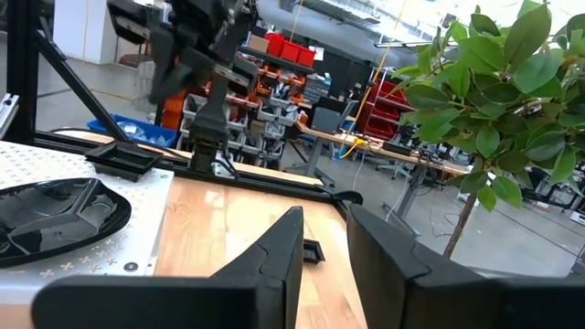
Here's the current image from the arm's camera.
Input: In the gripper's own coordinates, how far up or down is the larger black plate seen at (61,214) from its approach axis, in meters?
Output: down 0.048
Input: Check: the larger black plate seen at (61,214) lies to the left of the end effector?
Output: yes
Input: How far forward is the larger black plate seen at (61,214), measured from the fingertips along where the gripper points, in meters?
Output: 0.084
